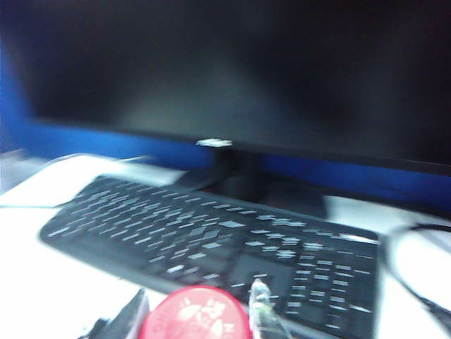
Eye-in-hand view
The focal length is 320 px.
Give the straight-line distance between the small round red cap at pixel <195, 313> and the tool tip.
Around 9 mm to the small round red cap at pixel <195, 313>.
